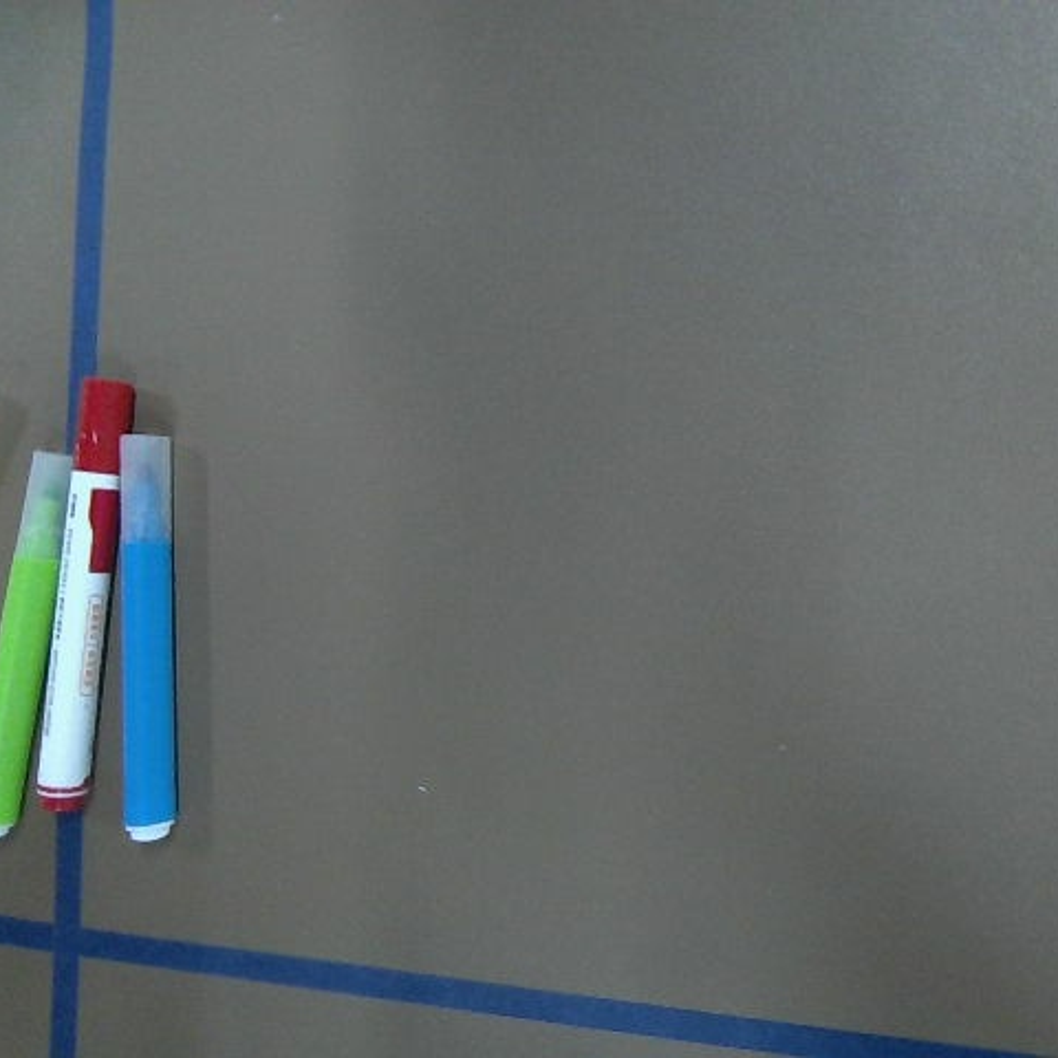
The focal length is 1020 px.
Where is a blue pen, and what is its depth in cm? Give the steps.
Location: (146, 457)
Edge pixels: (144, 435), (151, 840)
Size in the image = sqrt((151 - 144)^2 + (840 - 435)^2) = 405 px
True size: about 13.3 cm
Depth = focal length * true size / size in the image = 1020 * 13.3 / 405 = 33.5 cm
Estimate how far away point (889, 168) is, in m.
0.303
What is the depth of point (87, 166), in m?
0.347
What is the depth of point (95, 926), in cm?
34.8
